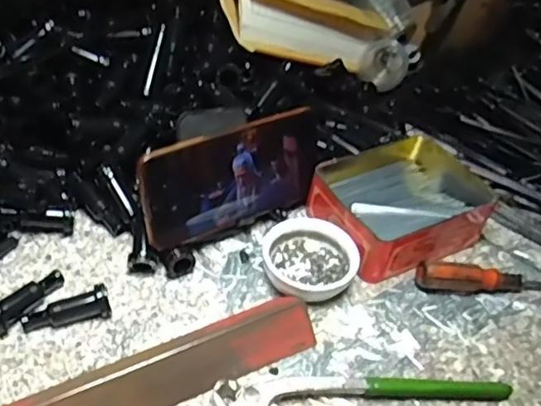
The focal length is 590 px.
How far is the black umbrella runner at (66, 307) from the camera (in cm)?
44.3
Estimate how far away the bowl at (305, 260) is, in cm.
46.8
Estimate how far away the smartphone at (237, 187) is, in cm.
47.9
